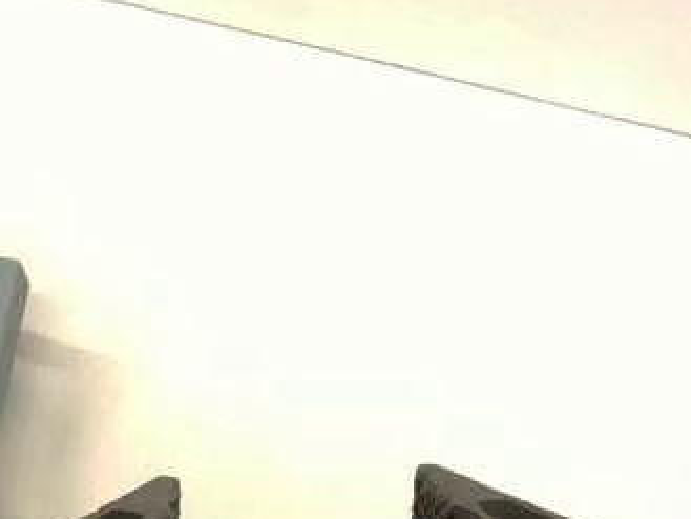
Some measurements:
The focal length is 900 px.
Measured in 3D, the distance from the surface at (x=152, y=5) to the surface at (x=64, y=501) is 45.7 centimetres.
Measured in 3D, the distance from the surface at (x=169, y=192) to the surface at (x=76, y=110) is 11.8 centimetres.
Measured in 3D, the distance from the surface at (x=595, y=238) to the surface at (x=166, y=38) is 36.9 centimetres.
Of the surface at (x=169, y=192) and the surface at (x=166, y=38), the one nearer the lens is the surface at (x=169, y=192).
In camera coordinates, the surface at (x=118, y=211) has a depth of 60.2 centimetres.
